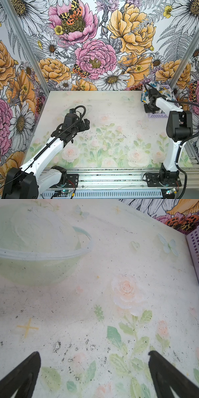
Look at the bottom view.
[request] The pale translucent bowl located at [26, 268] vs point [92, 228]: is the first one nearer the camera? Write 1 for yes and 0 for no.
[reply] 1
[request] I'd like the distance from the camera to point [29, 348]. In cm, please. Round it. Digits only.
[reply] 19
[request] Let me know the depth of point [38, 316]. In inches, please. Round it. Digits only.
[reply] 8
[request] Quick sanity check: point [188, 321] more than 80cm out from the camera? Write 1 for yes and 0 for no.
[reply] 0
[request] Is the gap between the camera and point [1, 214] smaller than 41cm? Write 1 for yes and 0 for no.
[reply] 1
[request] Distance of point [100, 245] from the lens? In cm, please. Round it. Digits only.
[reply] 31
